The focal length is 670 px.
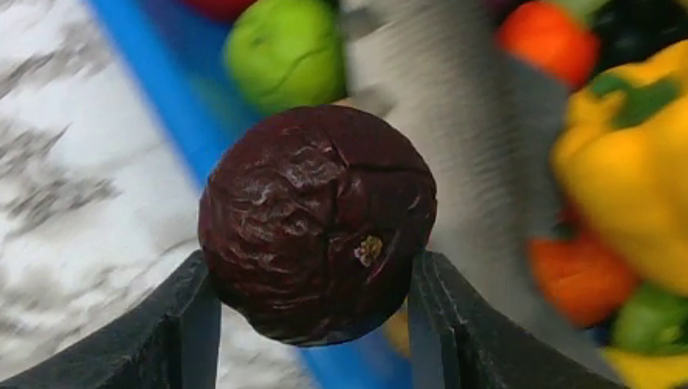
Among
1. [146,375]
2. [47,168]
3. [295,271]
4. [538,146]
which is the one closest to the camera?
[146,375]

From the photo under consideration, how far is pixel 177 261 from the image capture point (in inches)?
14.30

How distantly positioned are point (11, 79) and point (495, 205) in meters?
0.33

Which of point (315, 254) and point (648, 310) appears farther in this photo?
point (648, 310)

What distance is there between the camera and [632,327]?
25.8cm

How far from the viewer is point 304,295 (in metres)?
0.13

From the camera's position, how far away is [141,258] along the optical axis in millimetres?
368

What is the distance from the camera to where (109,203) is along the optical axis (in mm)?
381

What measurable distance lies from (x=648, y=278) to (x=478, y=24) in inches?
4.48

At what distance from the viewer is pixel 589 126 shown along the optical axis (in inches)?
9.21

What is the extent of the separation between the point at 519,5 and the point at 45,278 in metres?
0.29

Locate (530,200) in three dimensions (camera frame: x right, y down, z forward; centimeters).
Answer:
(6.7, 0.2, 24.2)

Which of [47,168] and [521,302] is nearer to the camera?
[521,302]

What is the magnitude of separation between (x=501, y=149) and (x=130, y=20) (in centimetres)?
14.8

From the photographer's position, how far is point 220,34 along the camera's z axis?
0.35 metres

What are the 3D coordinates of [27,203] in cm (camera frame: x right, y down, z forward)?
(-18.5, 0.5, 39.2)

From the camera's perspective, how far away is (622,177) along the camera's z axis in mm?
215

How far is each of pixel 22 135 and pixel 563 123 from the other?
0.32m

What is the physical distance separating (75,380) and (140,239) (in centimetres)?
30.3

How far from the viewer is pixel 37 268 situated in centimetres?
37.9

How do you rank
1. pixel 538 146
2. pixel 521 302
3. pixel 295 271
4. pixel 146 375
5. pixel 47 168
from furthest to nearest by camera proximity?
1. pixel 47 168
2. pixel 538 146
3. pixel 521 302
4. pixel 295 271
5. pixel 146 375

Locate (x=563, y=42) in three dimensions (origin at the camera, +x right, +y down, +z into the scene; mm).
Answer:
(87, -60, 263)
